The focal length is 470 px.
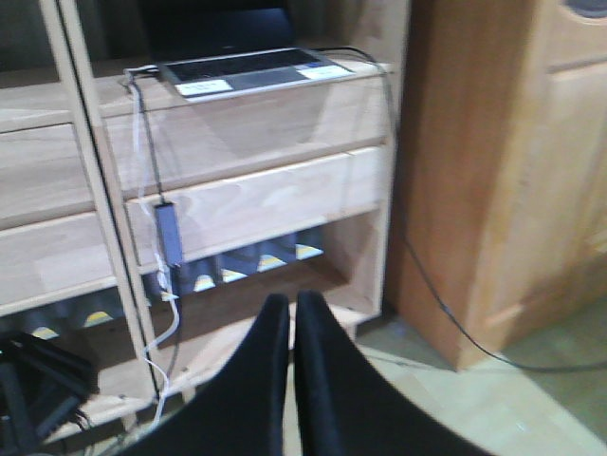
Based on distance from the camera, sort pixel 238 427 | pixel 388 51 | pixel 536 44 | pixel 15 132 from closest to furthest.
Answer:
pixel 238 427, pixel 15 132, pixel 536 44, pixel 388 51

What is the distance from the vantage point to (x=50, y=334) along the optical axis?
1151mm

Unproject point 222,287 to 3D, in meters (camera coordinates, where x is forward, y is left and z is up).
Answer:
(1.356, 0.202, -0.230)

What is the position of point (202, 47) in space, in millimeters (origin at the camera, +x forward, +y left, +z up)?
(924, 176, 314)

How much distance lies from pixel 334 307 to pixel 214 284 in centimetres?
36.0

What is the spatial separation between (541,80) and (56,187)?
34.00 inches

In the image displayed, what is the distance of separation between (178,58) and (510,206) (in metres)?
0.75

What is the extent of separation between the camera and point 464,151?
3.307 feet

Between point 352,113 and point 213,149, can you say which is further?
point 352,113

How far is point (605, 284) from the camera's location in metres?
1.43

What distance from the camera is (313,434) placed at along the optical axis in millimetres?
77

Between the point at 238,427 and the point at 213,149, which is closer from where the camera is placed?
the point at 238,427

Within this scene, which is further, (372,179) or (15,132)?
(372,179)

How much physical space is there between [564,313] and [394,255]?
1.744 ft

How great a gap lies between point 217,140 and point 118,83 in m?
0.20

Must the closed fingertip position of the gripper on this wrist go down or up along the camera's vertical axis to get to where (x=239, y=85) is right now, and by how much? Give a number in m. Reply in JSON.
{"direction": "up", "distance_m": 0.232}

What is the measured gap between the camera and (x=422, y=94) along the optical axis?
107.1cm

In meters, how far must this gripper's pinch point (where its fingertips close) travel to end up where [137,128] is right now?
0.70

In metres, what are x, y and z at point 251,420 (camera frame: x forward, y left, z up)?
(0.066, 0.006, -0.030)

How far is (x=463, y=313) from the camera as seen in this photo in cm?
115.7

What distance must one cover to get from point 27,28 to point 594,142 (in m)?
1.23

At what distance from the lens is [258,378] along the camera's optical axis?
78mm

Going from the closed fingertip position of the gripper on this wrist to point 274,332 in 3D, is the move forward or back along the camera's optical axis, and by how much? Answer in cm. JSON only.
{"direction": "back", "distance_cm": 2.6}

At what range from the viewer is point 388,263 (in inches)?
54.79

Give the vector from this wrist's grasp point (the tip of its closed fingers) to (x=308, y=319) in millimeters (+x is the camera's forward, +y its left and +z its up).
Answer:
(-20, -3, 6)

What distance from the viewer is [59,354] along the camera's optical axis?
1.02 metres

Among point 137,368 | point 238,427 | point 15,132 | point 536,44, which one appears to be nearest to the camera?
point 238,427
